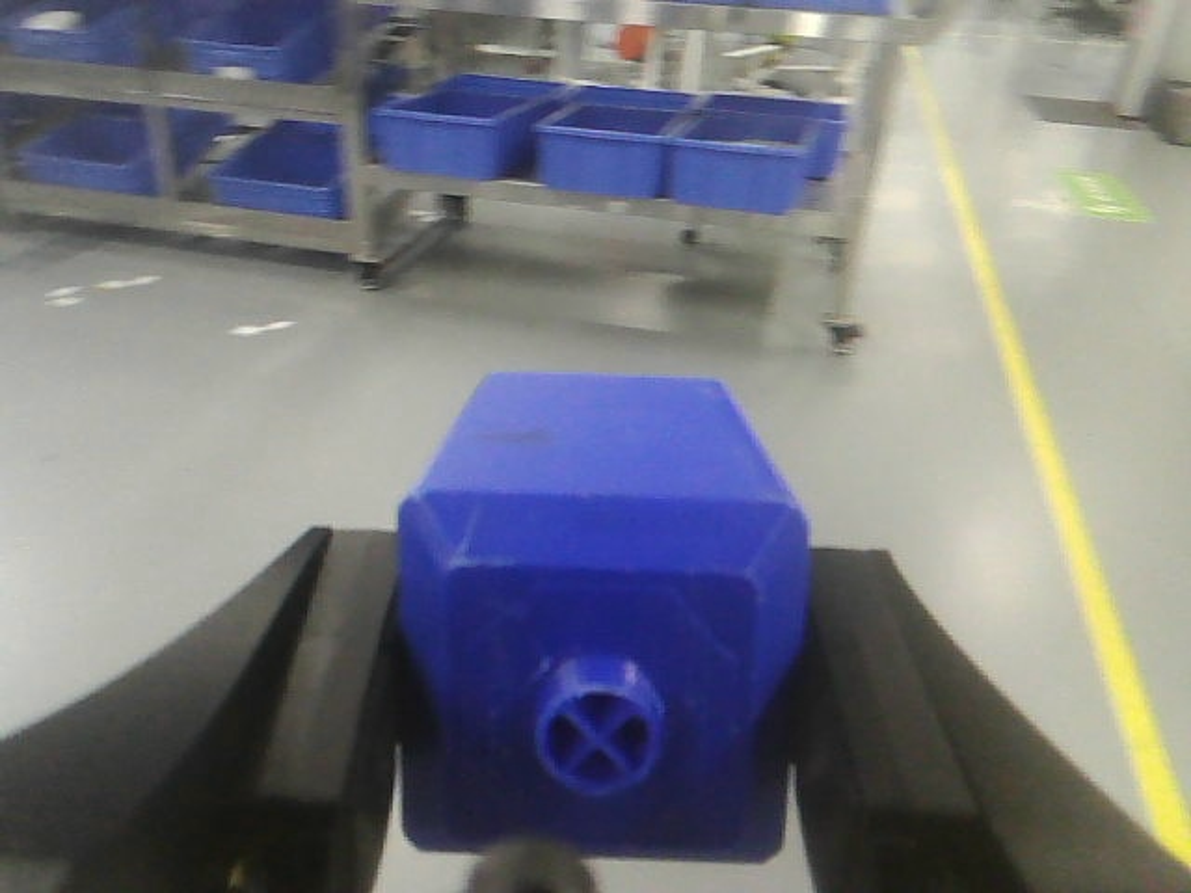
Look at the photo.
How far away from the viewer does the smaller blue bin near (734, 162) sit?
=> 223.6 cm
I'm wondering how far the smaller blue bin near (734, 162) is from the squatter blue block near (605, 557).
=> 226.2 cm
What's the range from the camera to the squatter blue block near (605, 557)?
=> 8.9 cm
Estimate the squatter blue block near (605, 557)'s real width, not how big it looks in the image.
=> 4.2 cm
